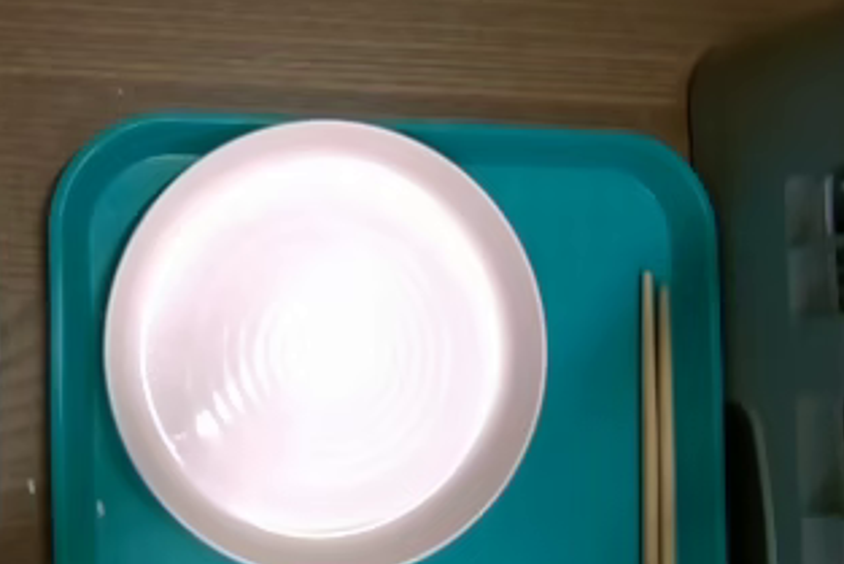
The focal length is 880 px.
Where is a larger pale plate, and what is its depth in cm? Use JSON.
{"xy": [324, 311], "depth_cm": 37.6}
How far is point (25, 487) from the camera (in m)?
0.35
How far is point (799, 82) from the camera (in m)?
0.38
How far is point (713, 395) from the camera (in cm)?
41.3
